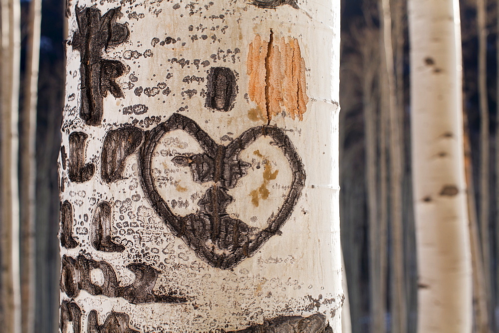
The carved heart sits 63.9 cm from the camera.
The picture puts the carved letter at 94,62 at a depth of 67.7 cm.
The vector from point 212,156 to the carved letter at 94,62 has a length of 16.6 cm.
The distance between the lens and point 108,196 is 65.6 cm.
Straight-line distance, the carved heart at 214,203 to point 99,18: 23.3 cm.
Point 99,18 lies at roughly 68.0 cm from the camera.
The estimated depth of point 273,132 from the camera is 65.5 cm.
